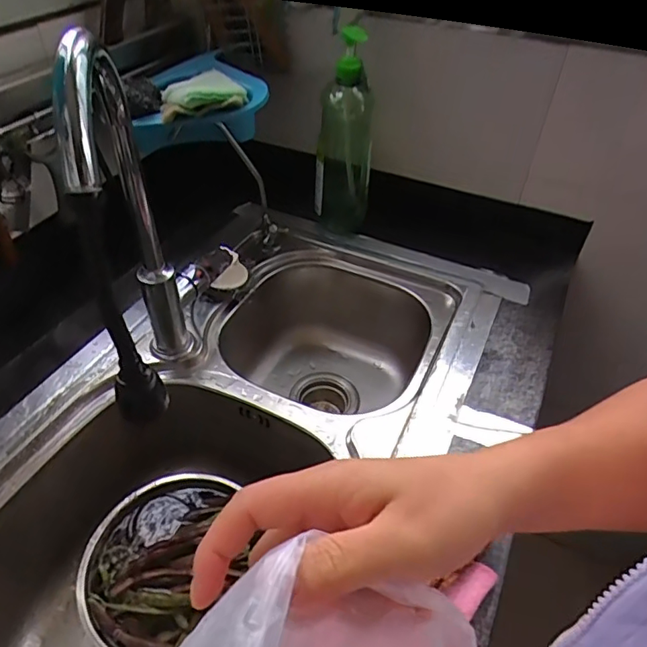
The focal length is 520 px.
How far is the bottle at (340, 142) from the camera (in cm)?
81.9
